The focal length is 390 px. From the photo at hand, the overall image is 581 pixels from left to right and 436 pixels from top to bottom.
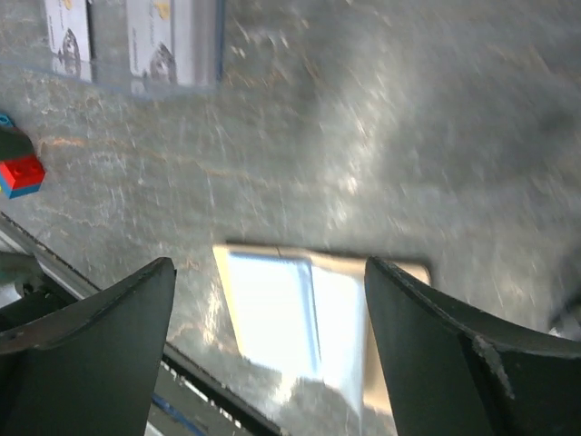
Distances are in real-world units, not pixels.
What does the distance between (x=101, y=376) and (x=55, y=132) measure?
0.369 meters

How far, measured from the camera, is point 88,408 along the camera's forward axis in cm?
7.7

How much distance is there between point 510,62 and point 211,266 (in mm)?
241

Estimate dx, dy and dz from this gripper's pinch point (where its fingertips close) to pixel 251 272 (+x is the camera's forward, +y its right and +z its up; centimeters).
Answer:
(13.6, -2.1, -2.2)

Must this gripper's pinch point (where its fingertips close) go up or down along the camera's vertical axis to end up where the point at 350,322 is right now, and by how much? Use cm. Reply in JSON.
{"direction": "down", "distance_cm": 5.0}

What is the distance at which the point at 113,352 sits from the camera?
0.089 meters

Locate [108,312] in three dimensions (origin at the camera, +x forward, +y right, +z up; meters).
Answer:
(0.089, -0.042, -0.022)

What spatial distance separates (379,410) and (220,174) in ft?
0.645

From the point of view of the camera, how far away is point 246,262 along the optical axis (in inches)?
11.20

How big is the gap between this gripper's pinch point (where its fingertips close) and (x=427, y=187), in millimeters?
106

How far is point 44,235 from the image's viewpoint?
46.1 cm

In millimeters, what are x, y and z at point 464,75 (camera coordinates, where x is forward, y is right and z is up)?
(185, 80, 66)

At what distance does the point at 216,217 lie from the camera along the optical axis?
298 mm

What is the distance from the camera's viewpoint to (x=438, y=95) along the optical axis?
193mm

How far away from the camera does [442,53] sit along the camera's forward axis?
0.186 metres

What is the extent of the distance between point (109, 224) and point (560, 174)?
1.184 feet

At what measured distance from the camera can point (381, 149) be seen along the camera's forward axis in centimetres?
21.6

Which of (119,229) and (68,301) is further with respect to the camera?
(68,301)

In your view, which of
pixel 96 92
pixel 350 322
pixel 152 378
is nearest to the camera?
pixel 152 378

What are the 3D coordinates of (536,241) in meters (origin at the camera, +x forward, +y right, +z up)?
(0.192, 0.118, -0.011)

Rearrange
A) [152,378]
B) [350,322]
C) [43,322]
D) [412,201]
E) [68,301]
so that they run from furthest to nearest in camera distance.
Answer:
[68,301]
[350,322]
[412,201]
[152,378]
[43,322]

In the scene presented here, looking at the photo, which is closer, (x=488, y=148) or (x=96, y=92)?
(x=488, y=148)

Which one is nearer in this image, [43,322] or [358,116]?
[43,322]

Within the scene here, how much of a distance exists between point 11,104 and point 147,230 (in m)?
0.222

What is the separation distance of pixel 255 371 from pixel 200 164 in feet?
0.593

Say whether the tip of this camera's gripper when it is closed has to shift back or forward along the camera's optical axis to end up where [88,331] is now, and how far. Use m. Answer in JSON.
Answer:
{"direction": "back", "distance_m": 0.071}

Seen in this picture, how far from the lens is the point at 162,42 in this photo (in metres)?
0.237
